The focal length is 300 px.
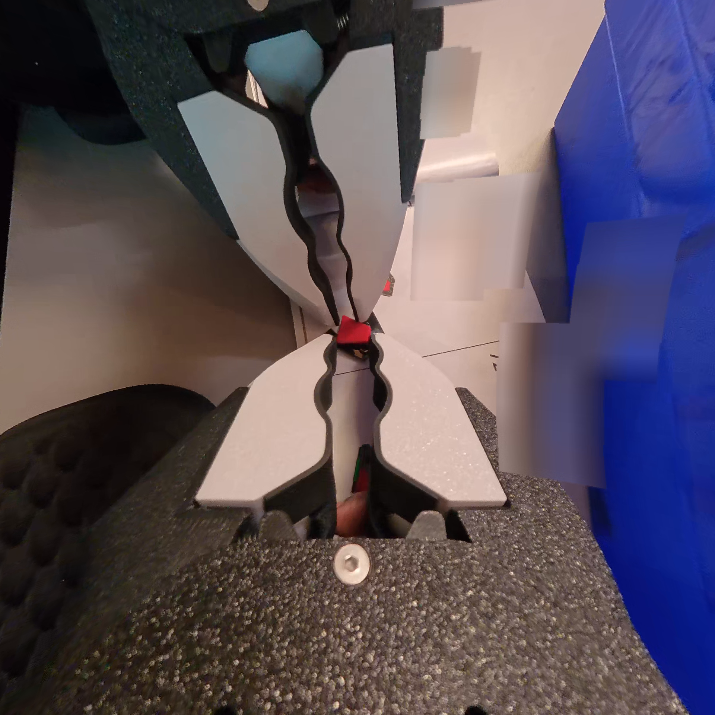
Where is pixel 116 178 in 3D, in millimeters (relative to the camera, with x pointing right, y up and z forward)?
(-152, 112, 189)

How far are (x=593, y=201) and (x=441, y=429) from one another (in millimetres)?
139

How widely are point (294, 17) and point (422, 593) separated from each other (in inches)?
5.32

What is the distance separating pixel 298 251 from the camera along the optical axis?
4.52 inches

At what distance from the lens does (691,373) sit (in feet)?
0.283

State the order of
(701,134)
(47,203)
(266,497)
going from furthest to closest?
(47,203)
(701,134)
(266,497)

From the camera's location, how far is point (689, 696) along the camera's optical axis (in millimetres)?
82

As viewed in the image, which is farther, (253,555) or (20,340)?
(20,340)

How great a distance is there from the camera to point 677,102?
0.095 metres

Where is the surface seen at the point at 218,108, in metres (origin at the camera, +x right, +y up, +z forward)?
(-0.041, 0.074, 0.089)

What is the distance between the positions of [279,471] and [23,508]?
137 mm

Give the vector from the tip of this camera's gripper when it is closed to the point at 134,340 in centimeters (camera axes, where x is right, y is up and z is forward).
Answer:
(-11.8, 0.1, 1.7)

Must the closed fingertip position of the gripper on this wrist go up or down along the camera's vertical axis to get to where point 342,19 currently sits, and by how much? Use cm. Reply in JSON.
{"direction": "up", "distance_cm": 8.7}

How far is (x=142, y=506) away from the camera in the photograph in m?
0.062

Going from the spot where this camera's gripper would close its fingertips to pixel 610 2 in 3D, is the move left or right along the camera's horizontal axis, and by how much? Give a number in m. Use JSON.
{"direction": "right", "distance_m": 0.112}

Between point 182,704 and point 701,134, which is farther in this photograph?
point 701,134

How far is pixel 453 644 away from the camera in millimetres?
42

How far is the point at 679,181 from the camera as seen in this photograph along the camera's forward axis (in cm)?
9.3

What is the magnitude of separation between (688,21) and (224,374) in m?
0.212

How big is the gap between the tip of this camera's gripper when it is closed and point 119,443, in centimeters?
11.3

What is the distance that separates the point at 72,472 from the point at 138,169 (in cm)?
18.0

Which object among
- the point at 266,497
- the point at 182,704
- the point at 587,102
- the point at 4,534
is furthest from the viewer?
the point at 587,102

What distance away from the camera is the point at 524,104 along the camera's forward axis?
18.8 cm

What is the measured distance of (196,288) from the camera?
167mm

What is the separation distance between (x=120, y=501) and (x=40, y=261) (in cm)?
15.8

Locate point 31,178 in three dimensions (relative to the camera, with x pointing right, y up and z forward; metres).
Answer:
(-0.208, 0.114, 0.192)

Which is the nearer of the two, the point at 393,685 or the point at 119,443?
the point at 393,685
